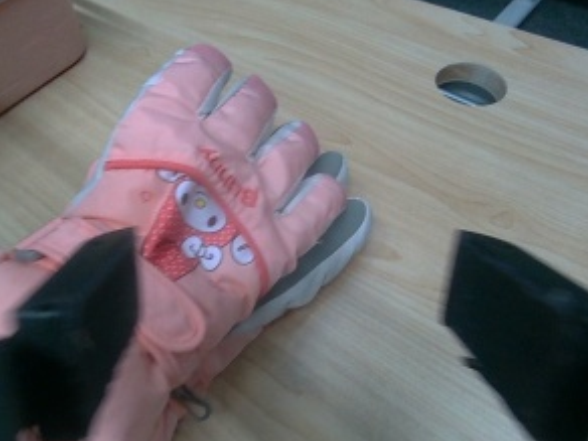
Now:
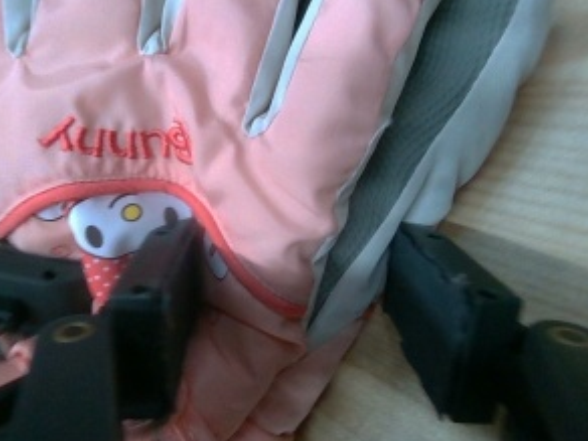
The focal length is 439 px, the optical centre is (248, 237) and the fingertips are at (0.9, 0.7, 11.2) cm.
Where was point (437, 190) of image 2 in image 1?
[313, 286]
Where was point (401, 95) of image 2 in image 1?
[321, 237]
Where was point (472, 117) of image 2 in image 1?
[333, 262]
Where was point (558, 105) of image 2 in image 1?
[360, 272]
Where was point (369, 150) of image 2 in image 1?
[309, 248]
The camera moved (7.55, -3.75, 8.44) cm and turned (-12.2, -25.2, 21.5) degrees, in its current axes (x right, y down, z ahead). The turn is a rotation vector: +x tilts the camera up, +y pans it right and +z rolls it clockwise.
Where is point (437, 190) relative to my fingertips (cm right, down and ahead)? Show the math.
Same point in image 1: (313, 286)
Lens distortion: small
Without the rotation = (313, 286) rotated by (12.2, 25.2, -21.5) degrees = (534, 119)
Parallax in x = 534 − 437 = 97 px
Pixels from centre = 534 − 248 = 286 px
Depth = (focal length × move right − pixels from centre × move ahead) / parallax = (439 × 7.55 − 286 × 8.44) / 97 = (3314.45 − 2413.84) / 97 = 900.61 / 97 = 9.3 cm
Right of the camera = (x − centre x) × depth / focal length = (437 − 248) × 9.3 / 439 = 4.0 cm
Down from the camera = (y − centre y) × depth / focal length = (190 − 237) × 9.3 / 439 = -1.0 cm
Offset = (right, down, depth) − fingertips = (4.0, -1.0, 9.3) − (0.9, 0.7, 11.2) = (3.1, -1.7, -1.9) cm
Between the fingers? no
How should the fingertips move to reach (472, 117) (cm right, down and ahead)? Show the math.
Same point in image 1: (333, 262)
Lens distortion: small
Without the rotation = (333, 262) rotated by (12.2, 25.2, -21.5) degrees = (553, 80)
Parallax in x = 553 − 472 = 81 px
Pixels from centre = 553 − 248 = 305 px
Depth = (focal length × move right − pixels from centre × move ahead) / parallax = (439 × 7.55 − 305 × 8.44) / 81 = (3314.45 − 2574.2) / 81 = 740.25 / 81 = 9.1 cm
Right of the camera = (x − centre x) × depth / focal length = (472 − 248) × 9.1 / 439 = 4.6 cm
Down from the camera = (y − centre y) × depth / focal length = (117 − 237) × 9.1 / 439 = -2.5 cm
Offset = (right, down, depth) − fingertips = (4.6, -2.5, 9.1) − (0.9, 0.7, 11.2) = (3.7, -3.2, -2.1) cm
Between the fingers? no
